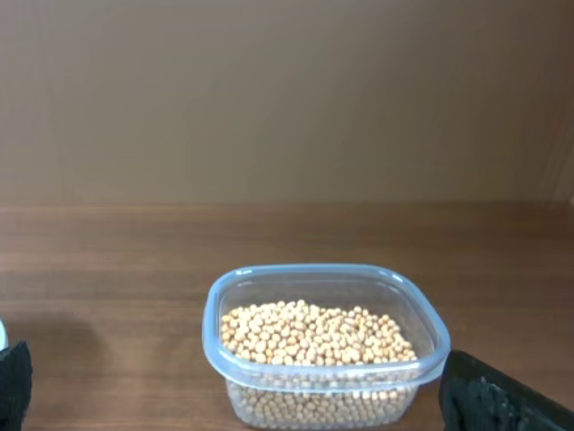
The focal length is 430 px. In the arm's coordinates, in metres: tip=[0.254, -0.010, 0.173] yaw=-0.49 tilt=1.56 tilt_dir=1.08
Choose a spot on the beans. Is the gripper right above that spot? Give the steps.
Beans: pixel (320, 336)
Spot straight below the gripper: below the picture
Error right in the picture: about 0.060 m
Error up in the picture: about 0.167 m
Picture right, in the arm's axes = (cos(yaw), sin(yaw)) = (cos(-0.49), sin(-0.49)) = (0.882, -0.471)
Picture up, in the arm's axes = (-sin(yaw), cos(yaw)) = (0.471, 0.882)
Move = error right * picture right + error up * picture up = 0.060 * (0.882, -0.471) + 0.167 * (0.471, 0.882) = (0.132, 0.119) m
Goal = tip + move = (0.254, -0.010) + (0.132, 0.119) = (0.386, 0.109) m
Distance to move = sqrt(0.132^2 + 0.119^2) = 0.178 m
Lined up (within 0.02 m)? 0.178 >= 0.02, so no
